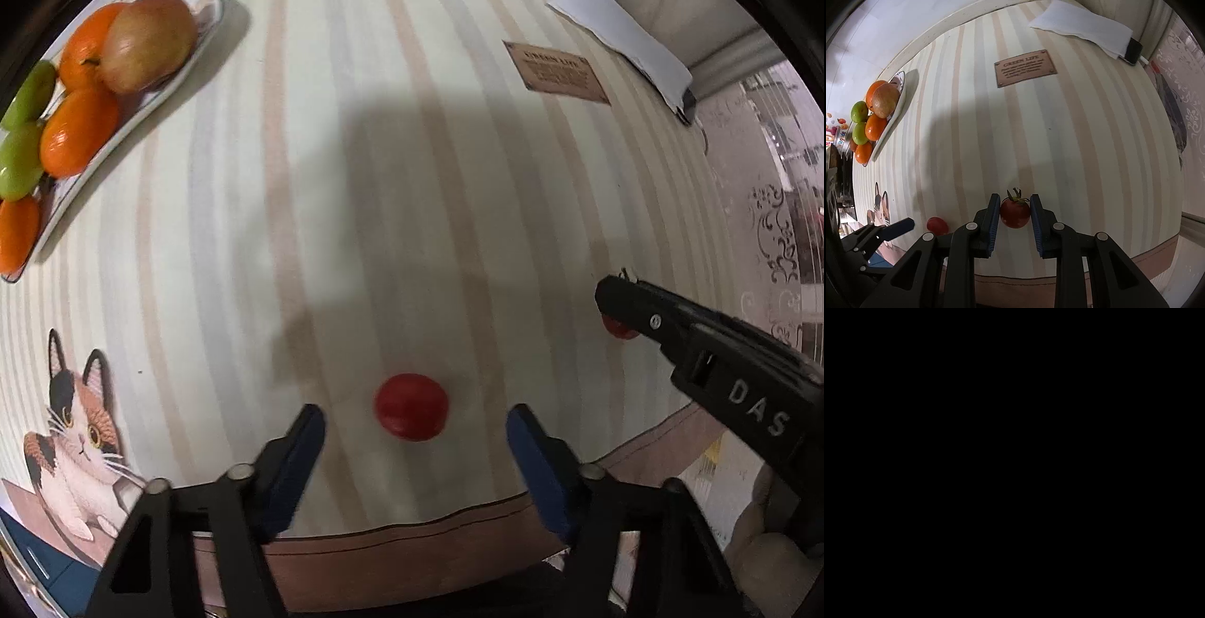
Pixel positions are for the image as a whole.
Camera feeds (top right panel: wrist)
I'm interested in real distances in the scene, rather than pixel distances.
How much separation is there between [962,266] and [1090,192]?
0.402 ft

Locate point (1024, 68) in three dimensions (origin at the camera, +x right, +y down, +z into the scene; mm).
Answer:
(13, -114, 155)

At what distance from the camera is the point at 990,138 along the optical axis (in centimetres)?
15.7

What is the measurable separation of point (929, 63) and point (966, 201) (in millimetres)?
286

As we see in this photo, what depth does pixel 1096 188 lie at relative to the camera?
4.83 inches

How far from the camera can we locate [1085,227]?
121 millimetres

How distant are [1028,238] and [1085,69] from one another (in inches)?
7.95

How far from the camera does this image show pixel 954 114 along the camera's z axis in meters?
0.176

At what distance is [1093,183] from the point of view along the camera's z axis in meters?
0.124

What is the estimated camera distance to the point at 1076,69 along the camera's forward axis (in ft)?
0.451

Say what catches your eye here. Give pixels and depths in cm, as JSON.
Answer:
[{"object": "striped tablecloth", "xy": [1039, 142], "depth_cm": 14.2}, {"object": "stemmed tomato", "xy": [1014, 213], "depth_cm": 11.3}]

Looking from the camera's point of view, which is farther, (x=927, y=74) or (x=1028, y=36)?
(x=927, y=74)

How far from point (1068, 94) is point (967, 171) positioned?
0.142 m

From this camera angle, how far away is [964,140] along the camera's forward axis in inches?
6.55

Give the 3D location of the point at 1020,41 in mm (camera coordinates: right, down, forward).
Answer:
(9, -176, 162)

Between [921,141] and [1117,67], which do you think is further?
[921,141]

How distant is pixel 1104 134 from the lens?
0.410ft
